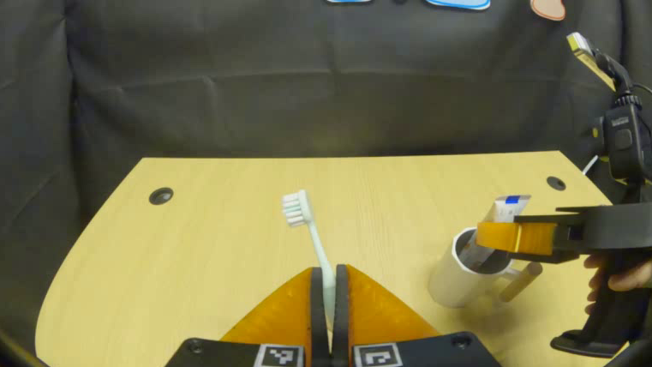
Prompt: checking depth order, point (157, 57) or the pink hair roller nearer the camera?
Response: I can't spot any pink hair roller.

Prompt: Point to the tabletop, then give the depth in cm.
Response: (189, 264), 39.3 cm

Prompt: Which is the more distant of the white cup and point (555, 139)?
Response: Point (555, 139), I'd say.

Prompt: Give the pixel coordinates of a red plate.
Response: I can't spot any red plate.

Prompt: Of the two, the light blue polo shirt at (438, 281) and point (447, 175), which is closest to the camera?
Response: I can't spot any light blue polo shirt.

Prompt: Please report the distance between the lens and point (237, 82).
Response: 61.9 cm.

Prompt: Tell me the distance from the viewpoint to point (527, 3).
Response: 44.3 cm from the camera.

